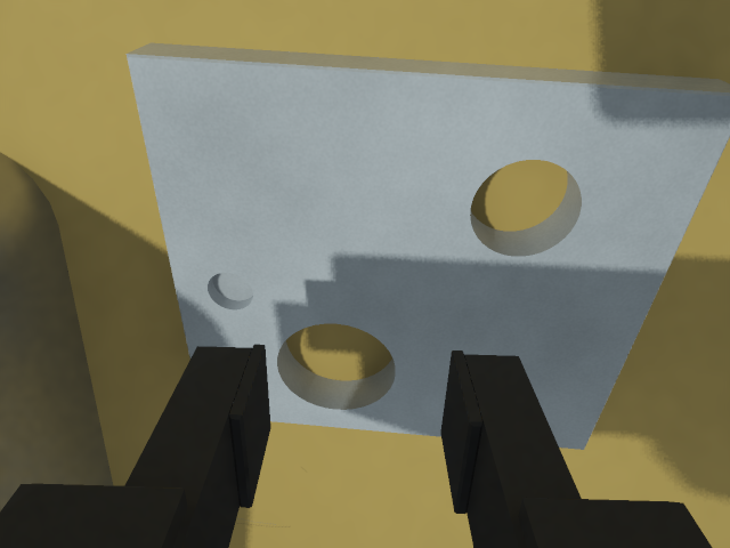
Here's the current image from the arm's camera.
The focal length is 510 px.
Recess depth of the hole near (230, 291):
0.004 m
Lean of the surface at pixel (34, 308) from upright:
0 degrees
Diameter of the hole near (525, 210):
0.024 m
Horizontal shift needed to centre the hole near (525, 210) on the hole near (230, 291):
0.077 m
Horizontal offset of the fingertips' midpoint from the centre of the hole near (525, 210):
0.043 m
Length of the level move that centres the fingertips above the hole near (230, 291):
0.037 m
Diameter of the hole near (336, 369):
0.035 m
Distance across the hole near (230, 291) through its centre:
0.012 m
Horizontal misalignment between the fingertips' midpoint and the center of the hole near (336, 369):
0.030 m
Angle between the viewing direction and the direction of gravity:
35 degrees
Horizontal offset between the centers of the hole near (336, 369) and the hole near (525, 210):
0.069 m
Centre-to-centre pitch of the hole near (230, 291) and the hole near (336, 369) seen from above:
0.038 m
